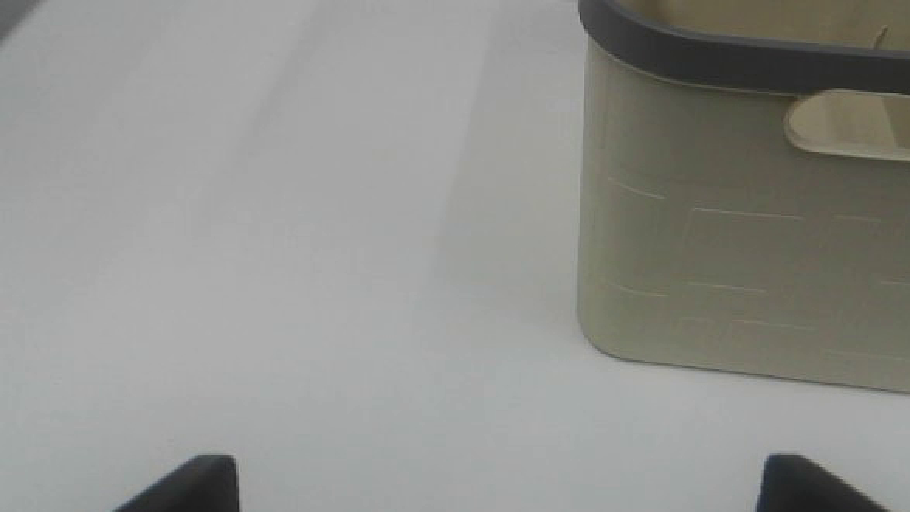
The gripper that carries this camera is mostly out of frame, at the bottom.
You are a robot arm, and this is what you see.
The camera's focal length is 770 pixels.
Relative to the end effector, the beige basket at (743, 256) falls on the right.
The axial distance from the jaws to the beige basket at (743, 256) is 231 millimetres.
